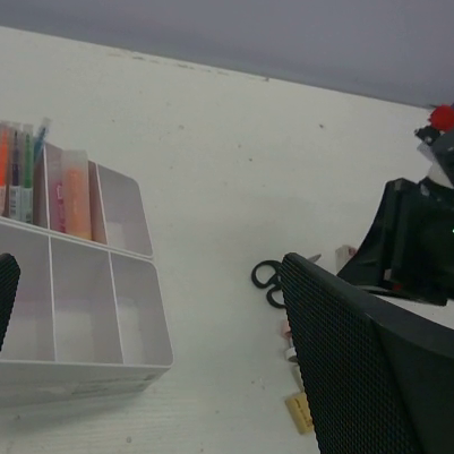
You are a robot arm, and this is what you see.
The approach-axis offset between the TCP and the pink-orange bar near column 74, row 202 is 0.18 meters.
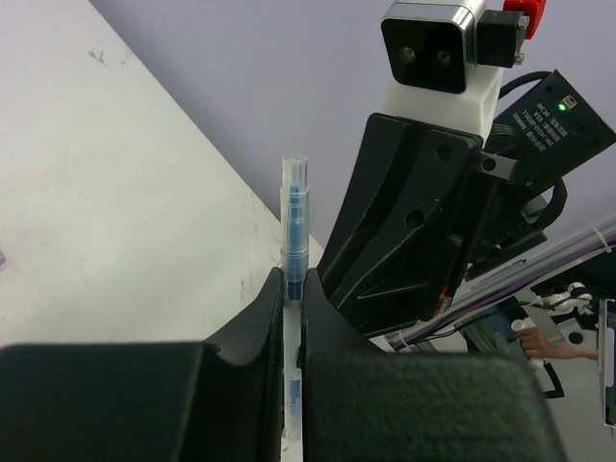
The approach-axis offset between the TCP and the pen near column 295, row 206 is 0.01 meters.
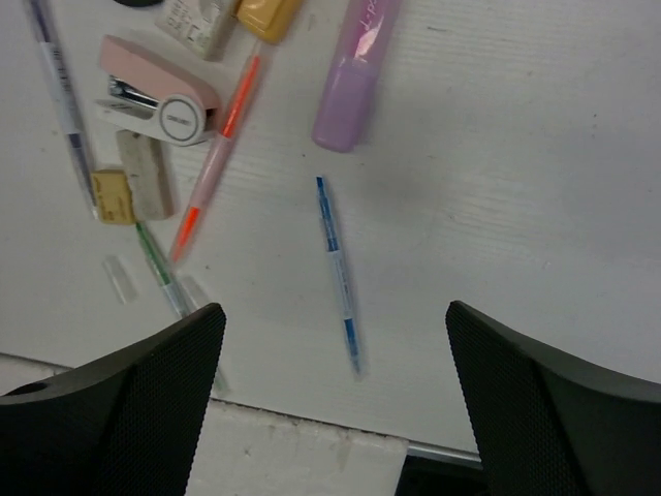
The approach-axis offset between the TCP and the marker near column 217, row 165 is 0.11 meters.
